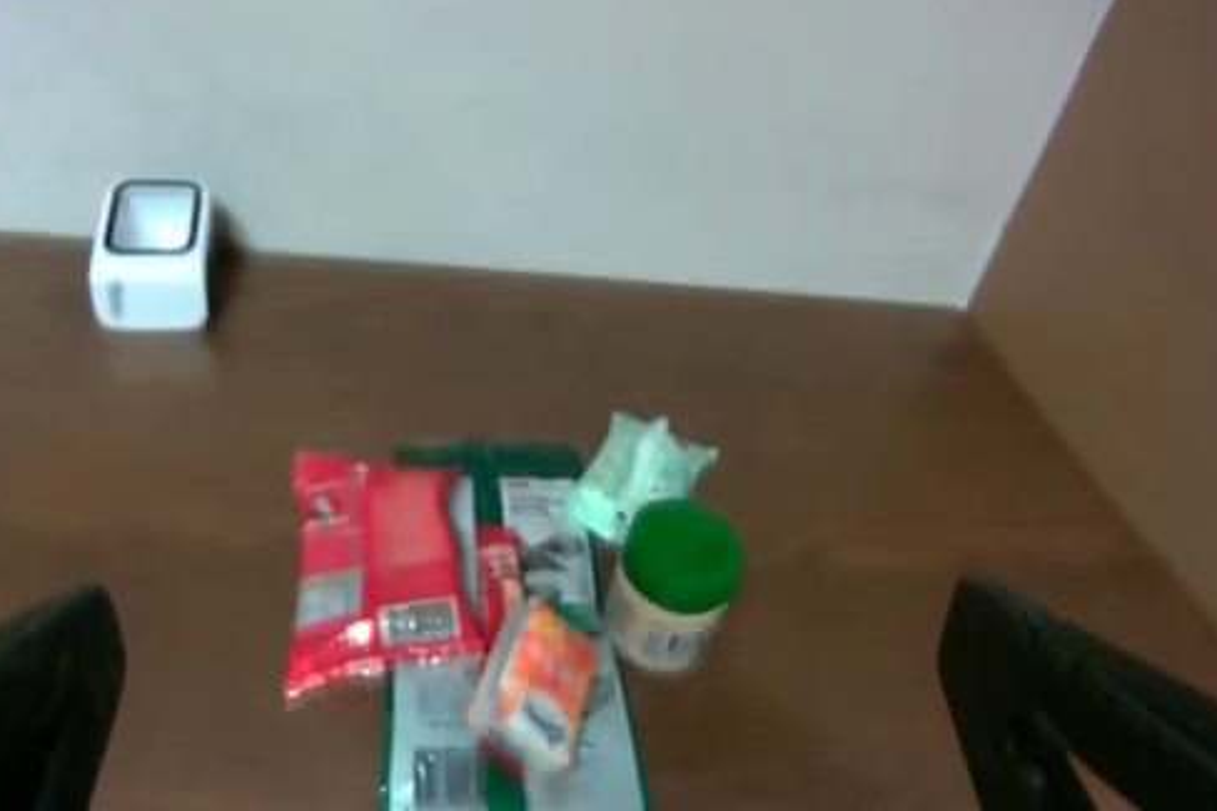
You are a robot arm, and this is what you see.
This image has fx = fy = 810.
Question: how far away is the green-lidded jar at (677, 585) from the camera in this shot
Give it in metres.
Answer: 0.446

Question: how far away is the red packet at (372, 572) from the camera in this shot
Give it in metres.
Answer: 0.480

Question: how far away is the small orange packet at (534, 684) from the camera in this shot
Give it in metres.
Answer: 0.418

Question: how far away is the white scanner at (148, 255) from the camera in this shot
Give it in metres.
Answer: 0.658

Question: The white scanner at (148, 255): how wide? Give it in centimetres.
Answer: 9.1

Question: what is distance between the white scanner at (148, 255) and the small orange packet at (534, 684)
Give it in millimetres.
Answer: 467

